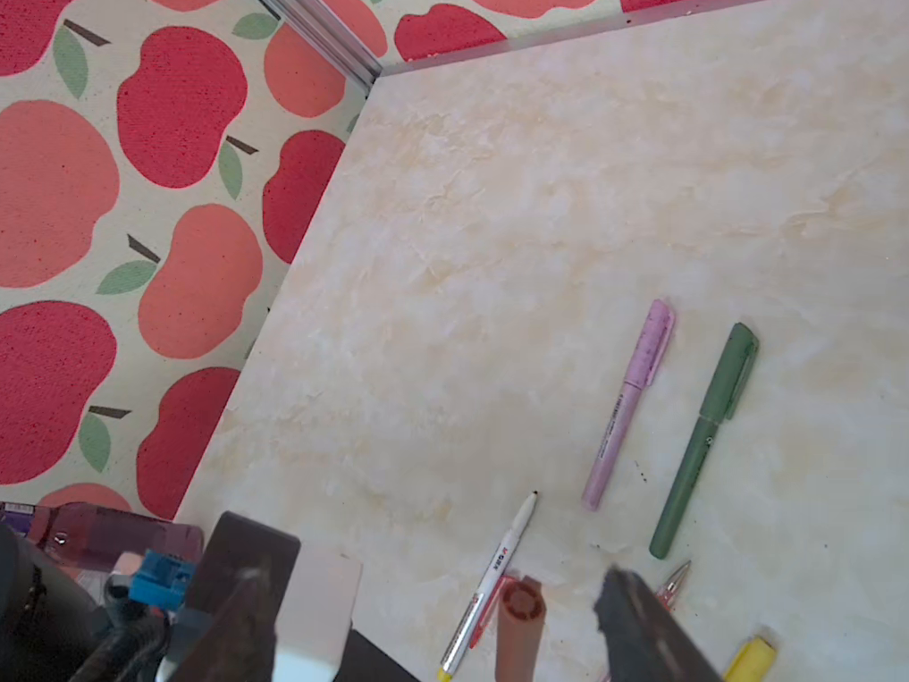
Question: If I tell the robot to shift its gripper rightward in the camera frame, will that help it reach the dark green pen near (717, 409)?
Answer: yes

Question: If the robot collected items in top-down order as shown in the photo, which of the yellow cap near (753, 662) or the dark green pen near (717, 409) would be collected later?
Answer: the yellow cap

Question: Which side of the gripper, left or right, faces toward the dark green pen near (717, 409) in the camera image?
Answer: right

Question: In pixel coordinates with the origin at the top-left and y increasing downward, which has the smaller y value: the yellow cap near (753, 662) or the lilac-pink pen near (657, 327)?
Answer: the lilac-pink pen

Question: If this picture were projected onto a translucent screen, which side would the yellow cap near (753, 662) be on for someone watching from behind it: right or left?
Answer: left

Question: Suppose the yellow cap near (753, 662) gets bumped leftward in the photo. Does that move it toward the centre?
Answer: yes

